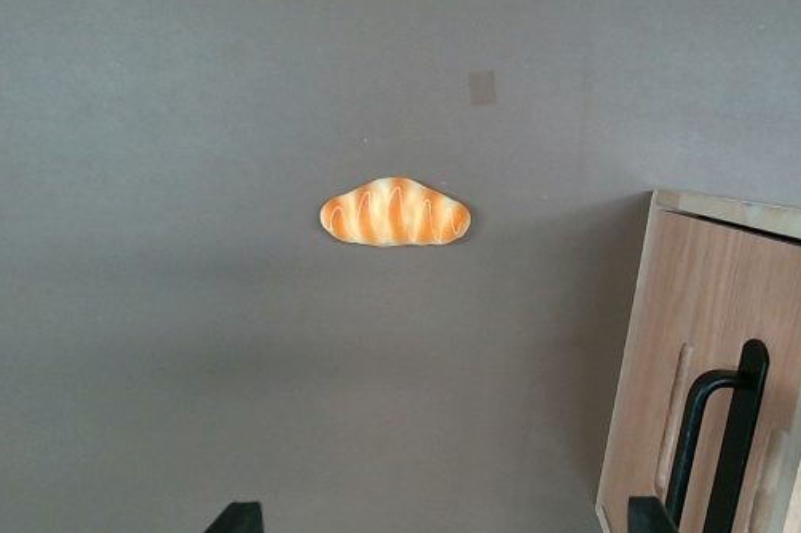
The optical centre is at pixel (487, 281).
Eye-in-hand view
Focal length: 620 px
Estimate the offset from the camera to the orange striped croissant-shaped toy in centimeters, expressed along x right, y down, z forward.
=> -8.5, -6.5, 55.6
If the camera's axes are x right, y down, z forward, what are the coordinates of the black metal-looking handle relative to the camera, in centimeters?
=> 14.5, 5.5, 34.6
